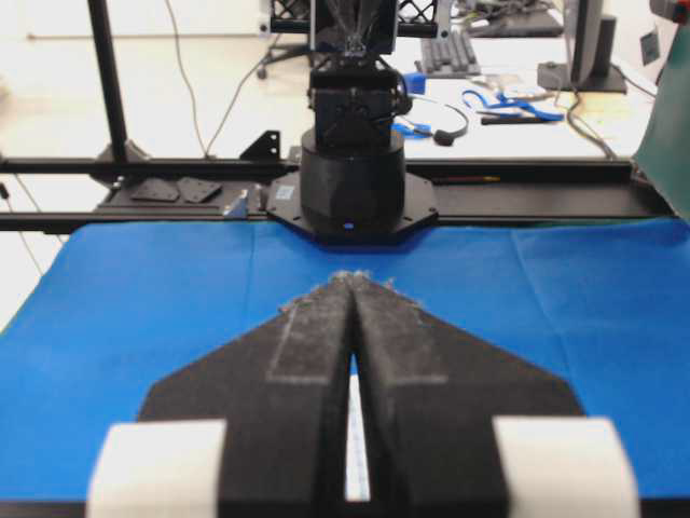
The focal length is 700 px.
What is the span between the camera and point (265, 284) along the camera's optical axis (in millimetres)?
557

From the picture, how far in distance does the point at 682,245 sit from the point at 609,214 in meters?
0.080

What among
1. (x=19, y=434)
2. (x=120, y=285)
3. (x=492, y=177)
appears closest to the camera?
(x=19, y=434)

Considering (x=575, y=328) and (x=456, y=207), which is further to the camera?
(x=456, y=207)

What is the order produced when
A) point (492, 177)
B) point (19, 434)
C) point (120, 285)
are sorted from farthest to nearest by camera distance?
point (492, 177) → point (120, 285) → point (19, 434)

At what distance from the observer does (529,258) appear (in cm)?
58.4

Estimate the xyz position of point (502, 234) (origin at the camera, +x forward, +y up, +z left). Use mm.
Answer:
(628, 31, -145)

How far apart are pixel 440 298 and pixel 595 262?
14.4 centimetres

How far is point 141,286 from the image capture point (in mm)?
553

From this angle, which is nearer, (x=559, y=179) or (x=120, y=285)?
(x=120, y=285)

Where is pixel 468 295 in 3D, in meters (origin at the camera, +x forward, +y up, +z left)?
(0.544, -0.020, -0.099)

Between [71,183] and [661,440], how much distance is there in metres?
0.702

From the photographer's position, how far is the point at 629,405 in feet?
1.418

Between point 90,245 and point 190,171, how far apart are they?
6.97 inches

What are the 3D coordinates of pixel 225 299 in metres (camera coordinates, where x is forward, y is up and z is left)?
(0.538, -0.023, 0.088)

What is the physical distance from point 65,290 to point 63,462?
18.2 cm

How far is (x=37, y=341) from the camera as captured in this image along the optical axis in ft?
1.611

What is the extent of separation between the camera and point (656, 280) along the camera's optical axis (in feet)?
1.832

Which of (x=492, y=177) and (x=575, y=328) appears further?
(x=492, y=177)

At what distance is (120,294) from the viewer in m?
0.542

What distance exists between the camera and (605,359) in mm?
470

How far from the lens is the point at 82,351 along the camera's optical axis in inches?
19.03

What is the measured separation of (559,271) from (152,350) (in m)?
0.322
